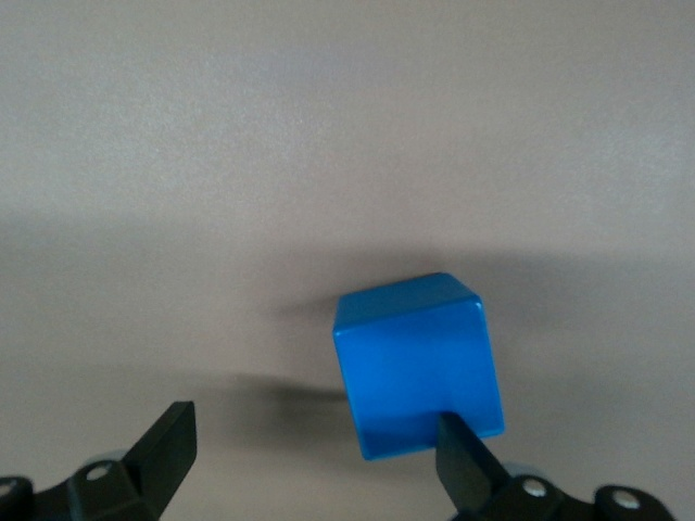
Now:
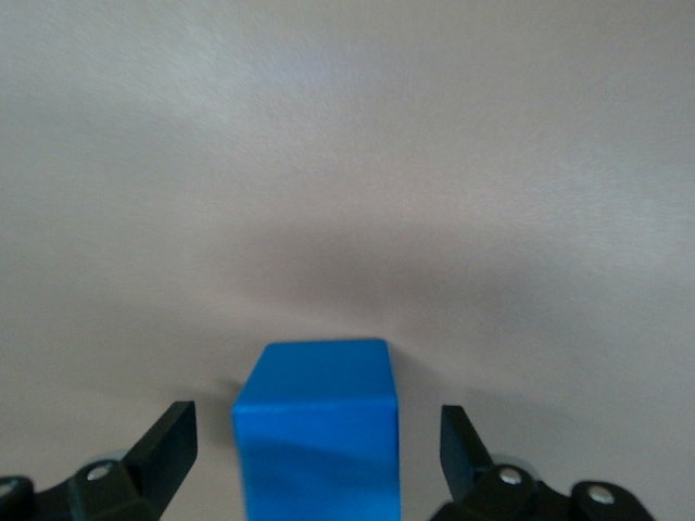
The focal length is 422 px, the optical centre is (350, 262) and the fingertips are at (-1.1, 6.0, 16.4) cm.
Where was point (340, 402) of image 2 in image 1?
[427, 311]
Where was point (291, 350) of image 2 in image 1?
[363, 294]
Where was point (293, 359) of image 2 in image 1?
[369, 300]
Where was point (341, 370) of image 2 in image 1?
[417, 296]
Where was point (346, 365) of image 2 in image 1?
[420, 292]
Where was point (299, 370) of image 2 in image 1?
[378, 304]
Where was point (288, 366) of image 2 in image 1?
[367, 304]
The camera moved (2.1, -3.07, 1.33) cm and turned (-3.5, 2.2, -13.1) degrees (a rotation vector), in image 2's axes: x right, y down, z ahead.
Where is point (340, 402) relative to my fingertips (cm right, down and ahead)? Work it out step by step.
Match in image 1: (427, 311)
Lens distortion: small
Corrected for the turn = (427, 311) rotated by (3.5, -2.2, 13.1) degrees = (400, 299)
Disparity in y = 299 − 402 = -103 px
Pixels from centre = 299 − 262 = 37 px
Depth = (focal length × move down − pixels from centre × move ahead) / disparity = (422 × (-3.07) − 37 × 1.33) / (-103) = (-1295.54 − 49.21) / (-103) = -1344.75 / (-103) = 13.1 cm
Right of the camera = (x − centre x) × depth / focal length = (340 − 350) × 13.1 / 422 = -0.3 cm
Down from the camera = (y − centre y) × depth / focal length = (402 − 262) × 13.1 / 422 = 4.3 cm
Offset = (right, down, depth) − fingertips = (-0.3, 4.3, 13.1) − (-1.1, 6.0, 16.4) = (0.8, -1.7, -3.3) cm
Would the fingertips close on that exact spot? no
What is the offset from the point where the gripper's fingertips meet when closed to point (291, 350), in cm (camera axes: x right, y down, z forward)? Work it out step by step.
Match in image 1: (363, 294)
Lens distortion: small
Corrected for the turn = (363, 294) rotated by (3.5, -2.2, 13.1) degrees = (342, 269)
Disparity in y = 269 − 350 = -81 px
Pixels from centre = 269 − 262 = 7 px
Depth = (focal length × move down − pixels from centre × move ahead) / disparity = (422 × (-3.07) − 7 × 1.33) / (-81) = (-1295.54 − 9.31) / (-81) = -1304.85 / (-81) = 16.1 cm
Right of the camera = (x − centre x) × depth / focal length = (291 − 350) × 16.1 / 422 = -2.3 cm
Down from the camera = (y − centre y) × depth / focal length = (350 − 262) × 16.1 / 422 = 3.4 cm
Offset = (right, down, depth) − fingertips = (-2.3, 3.4, 16.1) − (-1.1, 6.0, 16.4) = (-1.2, -2.6, -0.3) cm
Would the fingertips close on that exact spot? no
